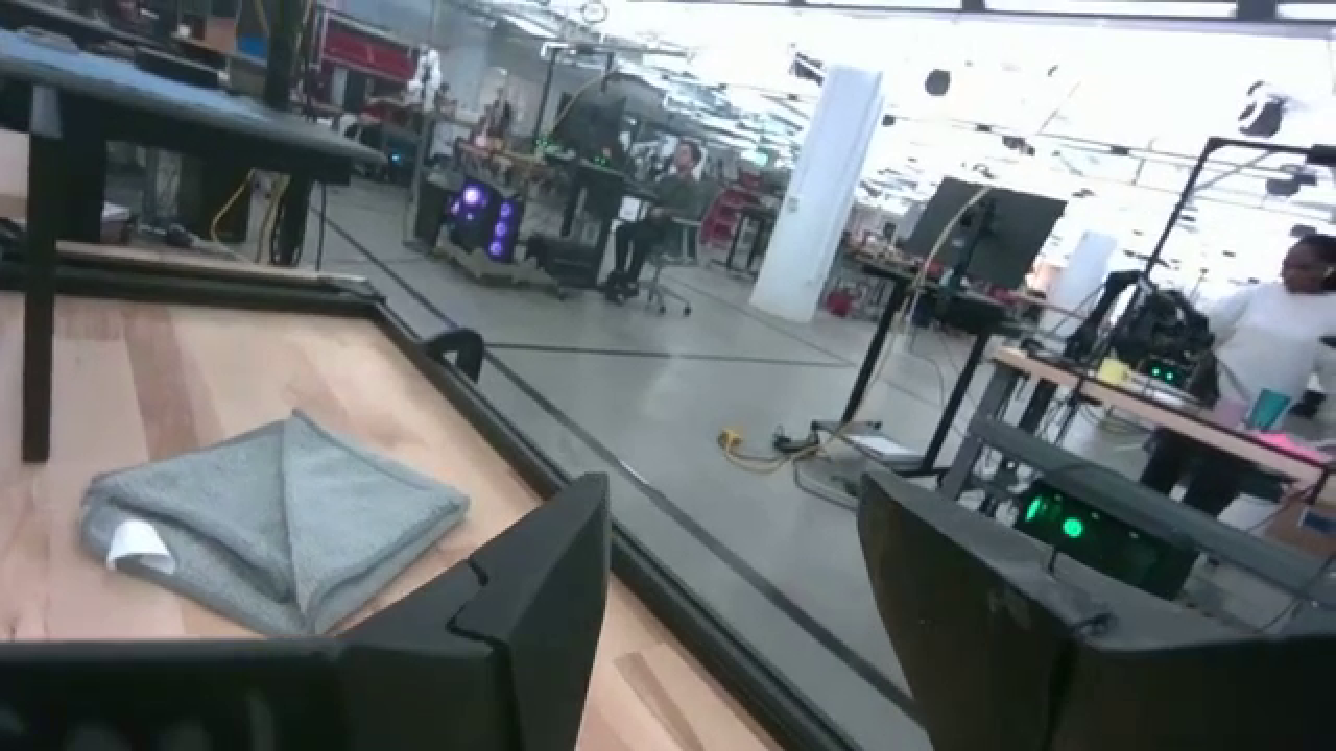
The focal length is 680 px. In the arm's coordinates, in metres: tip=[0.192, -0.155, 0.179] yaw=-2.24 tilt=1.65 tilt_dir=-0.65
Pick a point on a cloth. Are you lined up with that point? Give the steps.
Cloth: pixel (295, 520)
Where the gripper would land, going straight down: below the image
Offset right in the image ≈ -0.156 m
Offset up in the image ≈ 0.227 m
Image right, in the arm's axes = (cos(yaw), sin(yaw)) = (cos(-2.24), sin(-2.24)) = (-0.620, -0.784)
Image up, in the arm's axes = (-sin(yaw), cos(yaw)) = (0.784, -0.620)
Move = offset right × image right + offset up × image up = -0.156 × (-0.620, -0.784) + 0.227 × (0.784, -0.620) = (0.275, -0.018) m
Target = tip + move = (0.192, -0.155) + (0.275, -0.018) = (0.467, -0.173) m
Distance to move = √(0.275² + (-0.018)²) = 0.276 m
Lined up (within 0.02 m)? 0.276 ≥ 0.02, so no
